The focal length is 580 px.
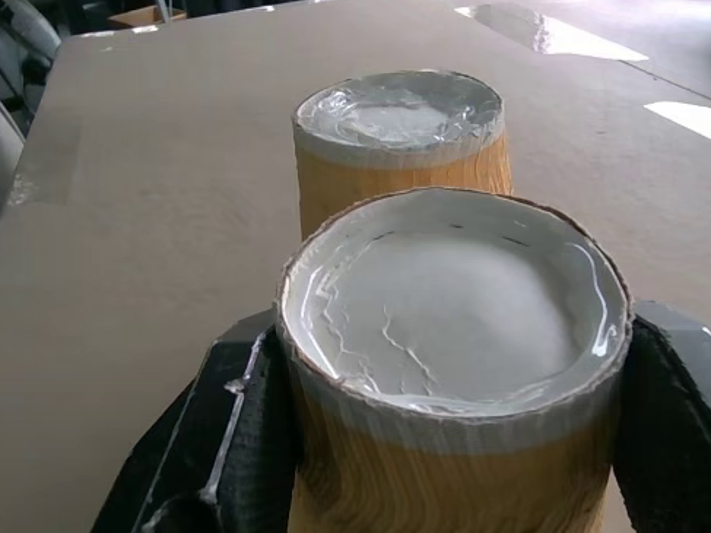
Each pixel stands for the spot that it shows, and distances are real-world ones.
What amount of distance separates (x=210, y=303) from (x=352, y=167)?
0.376ft

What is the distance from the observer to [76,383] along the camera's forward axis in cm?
19.4

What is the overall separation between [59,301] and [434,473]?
207 mm

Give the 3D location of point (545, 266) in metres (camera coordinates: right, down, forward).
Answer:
(0.031, 0.000, 0.091)

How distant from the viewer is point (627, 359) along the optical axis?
80mm

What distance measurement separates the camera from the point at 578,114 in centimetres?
31.7

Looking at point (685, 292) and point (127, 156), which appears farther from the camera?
point (127, 156)

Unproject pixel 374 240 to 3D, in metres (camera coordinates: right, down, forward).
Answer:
(0.003, -0.004, 0.101)

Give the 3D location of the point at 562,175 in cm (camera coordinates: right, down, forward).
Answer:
(9.8, -4.2, 26.3)

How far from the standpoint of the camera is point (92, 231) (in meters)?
0.272

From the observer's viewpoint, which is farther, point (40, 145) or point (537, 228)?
point (40, 145)

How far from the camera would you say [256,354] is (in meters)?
0.079

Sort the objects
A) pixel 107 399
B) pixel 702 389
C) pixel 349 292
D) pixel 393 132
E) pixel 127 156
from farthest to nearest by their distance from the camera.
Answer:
pixel 127 156
pixel 107 399
pixel 393 132
pixel 349 292
pixel 702 389

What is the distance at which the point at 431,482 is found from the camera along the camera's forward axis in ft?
0.227

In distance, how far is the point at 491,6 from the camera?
1.738 ft

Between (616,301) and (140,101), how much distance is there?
15.61 inches

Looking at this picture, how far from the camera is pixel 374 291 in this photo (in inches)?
3.56

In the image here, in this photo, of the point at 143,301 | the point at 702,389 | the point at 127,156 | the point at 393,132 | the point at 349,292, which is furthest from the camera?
the point at 127,156

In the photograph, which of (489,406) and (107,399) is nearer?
(489,406)

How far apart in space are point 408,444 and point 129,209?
0.823 ft

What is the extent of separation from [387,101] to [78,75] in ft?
1.387

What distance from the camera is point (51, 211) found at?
292mm

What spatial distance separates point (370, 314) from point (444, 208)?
2.8 cm
